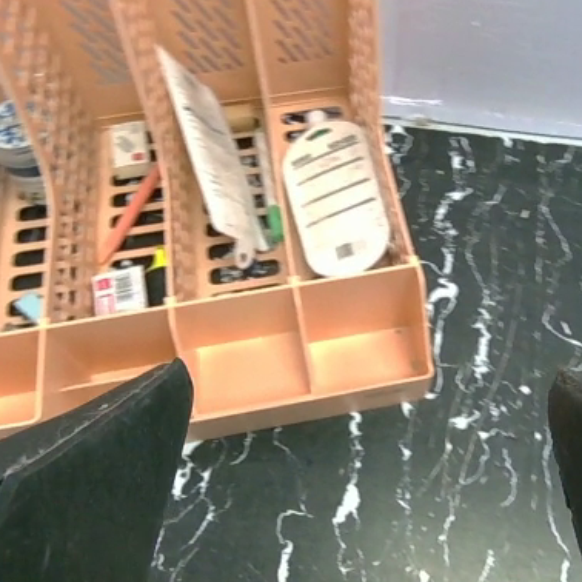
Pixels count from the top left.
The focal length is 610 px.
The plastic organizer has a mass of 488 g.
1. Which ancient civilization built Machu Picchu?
Machu Picchu was built by the Inca.
2. Quick sanity check: is the orange four-slot organizer at pixel [200, 350] closer than 20 cm to the end effector tips?
No
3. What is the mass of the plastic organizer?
488 g
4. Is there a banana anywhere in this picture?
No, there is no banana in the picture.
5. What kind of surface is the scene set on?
It is a dark, marble-patterned surface with white veins.
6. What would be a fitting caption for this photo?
A peach-coloured desk organizer holds an assortment of small items.
